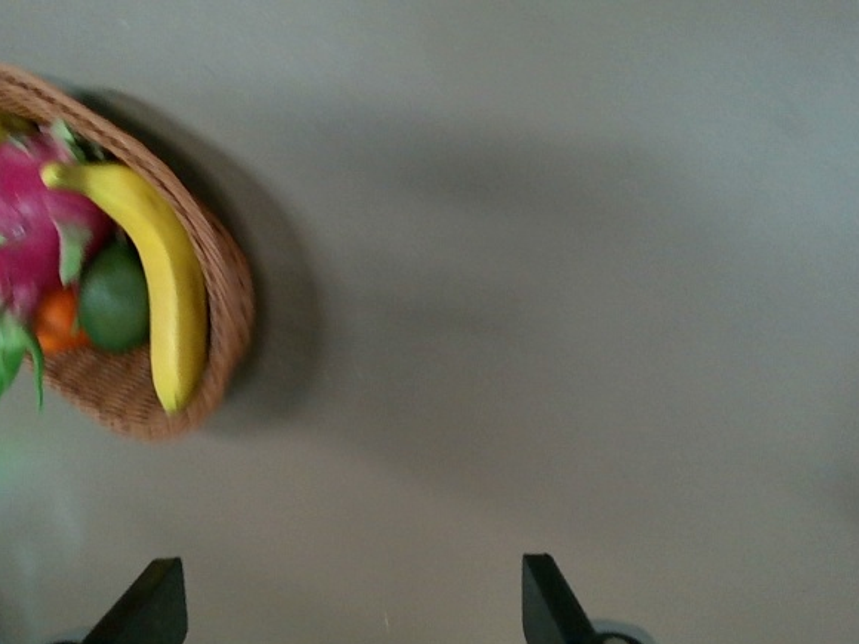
Can you tell how far the banana at (113,185) is from the camera (m)? No need to be exact.
Answer:
0.39 m
Lateral offset, tool tip to the banana at (113,185) (m)? No need to be exact.
Answer:
0.18 m left
Do you need to move left to be aligned with the oval wicker basket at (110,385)? (Y/N)
Answer:
Y
Where do I need to move, side to side and up and down, to be pointing at the magenta dragon fruit (m)? No need to be exact.
Answer:
0.25 m left and 0.12 m up
